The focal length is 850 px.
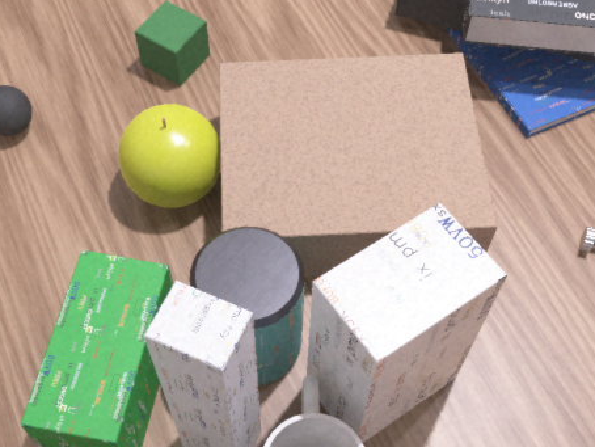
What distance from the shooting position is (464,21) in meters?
0.721

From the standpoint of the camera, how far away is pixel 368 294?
478 millimetres

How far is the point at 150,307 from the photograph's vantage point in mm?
567

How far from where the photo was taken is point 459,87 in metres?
0.681

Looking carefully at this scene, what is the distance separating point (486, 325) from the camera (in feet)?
2.121

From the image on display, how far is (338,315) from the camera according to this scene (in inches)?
18.63

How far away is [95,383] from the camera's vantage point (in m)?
0.539

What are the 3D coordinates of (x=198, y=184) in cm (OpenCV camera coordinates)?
(-7.6, -3.0, 65.4)

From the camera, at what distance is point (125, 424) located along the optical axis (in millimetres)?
534

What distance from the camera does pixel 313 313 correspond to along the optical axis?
1.684 feet
